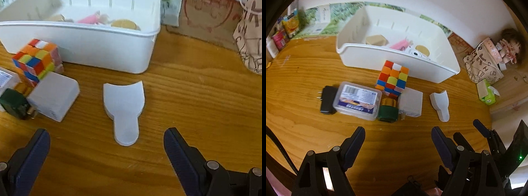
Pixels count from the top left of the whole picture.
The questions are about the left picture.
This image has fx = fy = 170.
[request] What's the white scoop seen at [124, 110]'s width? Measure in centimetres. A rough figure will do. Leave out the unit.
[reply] 4
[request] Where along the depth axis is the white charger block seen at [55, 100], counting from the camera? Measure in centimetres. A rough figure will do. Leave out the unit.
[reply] 21
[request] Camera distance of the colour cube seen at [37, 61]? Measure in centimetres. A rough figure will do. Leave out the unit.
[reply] 22
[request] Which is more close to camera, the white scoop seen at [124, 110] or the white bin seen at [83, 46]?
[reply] white scoop
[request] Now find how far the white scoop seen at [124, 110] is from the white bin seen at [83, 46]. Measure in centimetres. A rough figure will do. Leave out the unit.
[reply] 11
